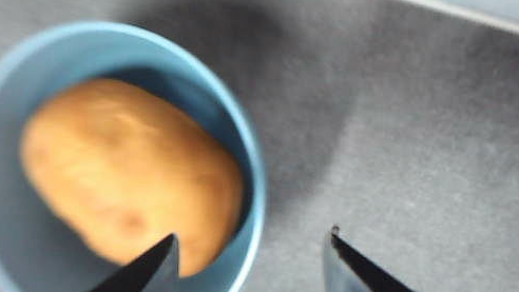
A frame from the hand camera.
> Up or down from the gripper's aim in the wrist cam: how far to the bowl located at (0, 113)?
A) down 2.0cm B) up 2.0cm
B
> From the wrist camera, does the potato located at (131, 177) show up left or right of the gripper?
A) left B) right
A
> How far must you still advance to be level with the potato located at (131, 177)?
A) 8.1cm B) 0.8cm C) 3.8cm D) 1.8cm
C
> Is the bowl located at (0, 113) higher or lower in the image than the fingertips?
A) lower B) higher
B
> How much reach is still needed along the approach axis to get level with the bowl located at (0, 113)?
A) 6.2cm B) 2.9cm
A
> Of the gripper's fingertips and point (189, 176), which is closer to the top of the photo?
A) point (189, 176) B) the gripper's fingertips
A
